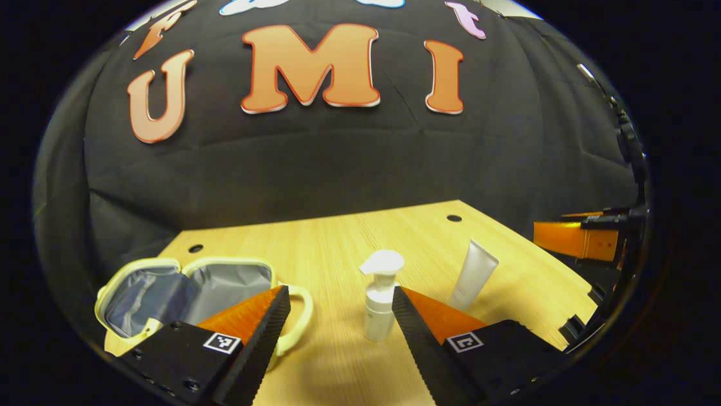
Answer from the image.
Question: Which has the larger depth value, the small pale-yellow suitcase seen at 186,287 or the white pump bottle seen at 379,297?
[A] the white pump bottle
[B] the small pale-yellow suitcase
Answer: [B] the small pale-yellow suitcase

Question: Point 450,342 is it farther from camera than the wooden table seen at 327,241?
[A] No
[B] Yes
Answer: [A] No

Question: Give me the range from the camera to point 358,244.
[A] 55.3cm
[B] 15.4cm
[C] 29.1cm
[D] 104.9cm
Answer: [A] 55.3cm

Question: Depth to point 313,109, please.
[A] 51.0cm
[B] 24.7cm
[C] 12.0cm
Answer: [A] 51.0cm

Question: For point 350,193 and point 338,256, how much farther from the camera is the first?
[A] 15.5cm
[B] 1.8cm
[C] 3.7cm
[D] 7.6cm
Answer: [A] 15.5cm

Question: Is it more than 30cm from the camera to point 221,196?
[A] No
[B] Yes
Answer: [B] Yes

